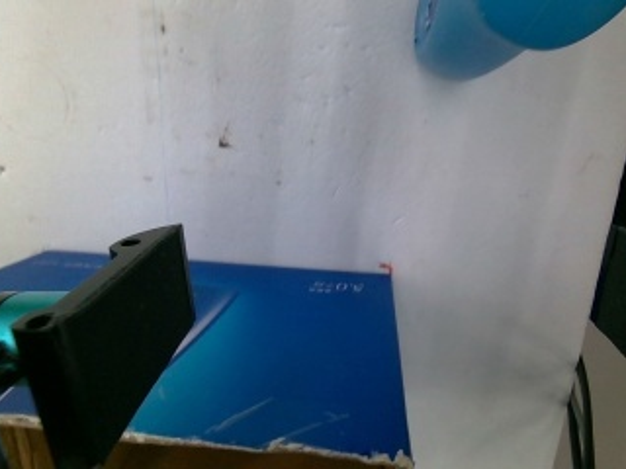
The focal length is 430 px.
The spot at x=552, y=190 lies at roughly 26.0 centimeters from the camera.
Judging by eye, the spot at x=511, y=237 is 27.2 centimeters from the camera.
The vector from the spot at x=124, y=45 to the spot at x=552, y=190 has a length of 28.4 centimeters.
Between the spot at x=225, y=331 and the spot at x=493, y=77, the one closer to the camera is the spot at x=225, y=331.
The depth at the spot at x=124, y=45 is 27.1 centimeters.
Along the camera's viewing axis, the spot at x=304, y=176 is 27.9 centimeters out.
From the lens, the spot at x=139, y=102 is about 28.0 centimeters away.
